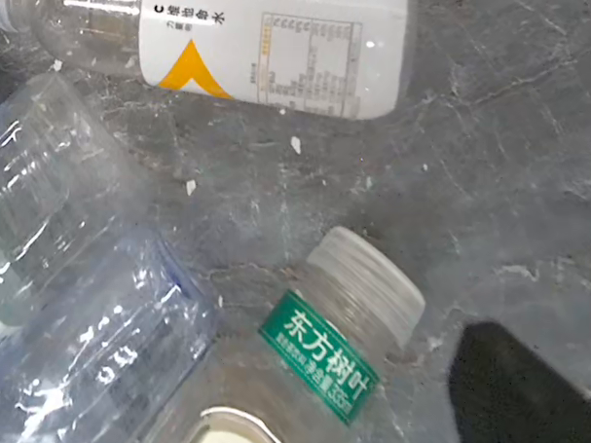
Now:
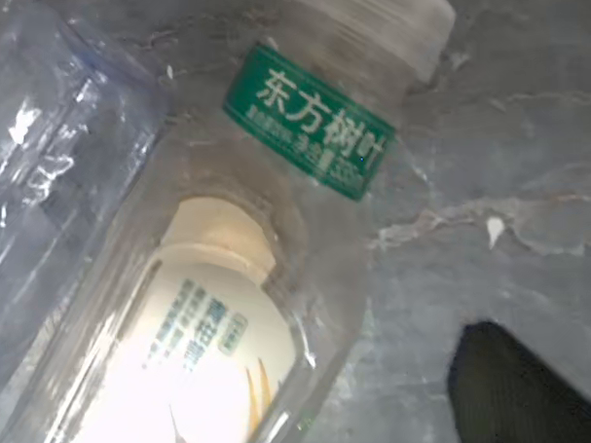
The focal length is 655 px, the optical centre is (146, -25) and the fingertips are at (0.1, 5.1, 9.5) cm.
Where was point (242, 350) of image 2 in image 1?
out of view
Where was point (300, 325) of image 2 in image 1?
out of view
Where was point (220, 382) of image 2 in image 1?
out of view
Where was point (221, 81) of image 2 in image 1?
[258, 317]
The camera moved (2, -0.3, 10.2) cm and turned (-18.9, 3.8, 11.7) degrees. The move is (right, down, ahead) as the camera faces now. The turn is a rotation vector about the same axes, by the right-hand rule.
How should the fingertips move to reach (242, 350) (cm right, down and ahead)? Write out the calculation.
Match in image 1: out of view, so can't triangulate
Depth by eye ≈ 13.9 cm
Right of the camera ≈ 2.1 cm
Down from the camera ≈ 7.4 cm
Offset = (right, down, depth) - fingertips = (2.1, 7.4, 13.9) - (0.1, 5.1, 9.5) = (2.0, 2.3, 4.4) cm
Between the fingers? no
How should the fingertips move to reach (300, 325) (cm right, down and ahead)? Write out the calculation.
Match in image 1: out of view, so can't triangulate
Depth by eye ≈ 14.8 cm
Right of the camera ≈ 3.5 cm
Down from the camera ≈ 7.4 cm
Offset = (right, down, depth) - fingertips = (3.5, 7.4, 14.8) - (0.1, 5.1, 9.5) = (3.4, 2.3, 5.3) cm
Between the fingers? no
